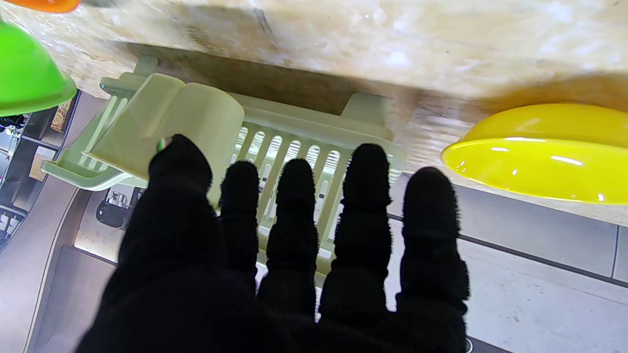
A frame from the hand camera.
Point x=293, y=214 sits 0.12m from the camera.
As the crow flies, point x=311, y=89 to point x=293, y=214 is 0.22m.
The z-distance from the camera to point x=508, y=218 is 0.47m.
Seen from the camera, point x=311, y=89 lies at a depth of 0.30m.
